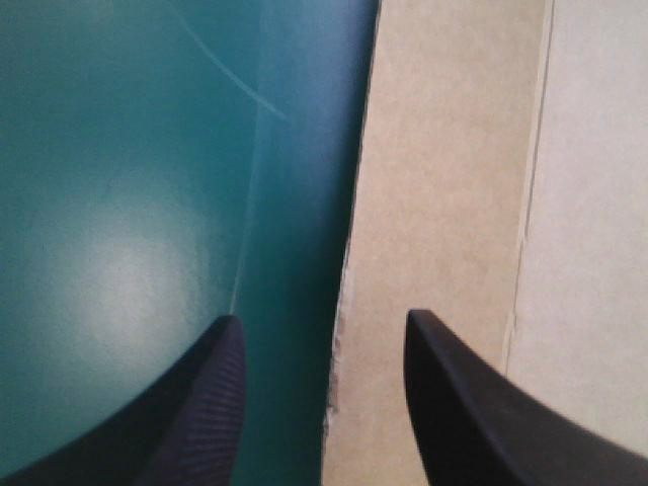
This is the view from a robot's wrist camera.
Pick the nearer of the point at (461,419) and the point at (265,194). The point at (461,419).
Depth reading at the point at (528,293)? In cm, please. 22.5 cm.
Tell me the distance between the camera and the point at (386,389). In cm, please. 21.8 cm.
Looking at this photo, what's the depth of the box at pixel (446,203)? In cm, please. 22.0 cm.
how far between the box at pixel (446,203) and the point at (386,389)
In cm, please. 8.5 cm.
Find the distance between the point at (125,290) and the camera. In cm, please. 22.0 cm.
Camera distance of the point at (201,20)? In cm, please. 21.8 cm.
Need depth of the point at (361,381) from the camera. In cm, please. 21.8 cm.
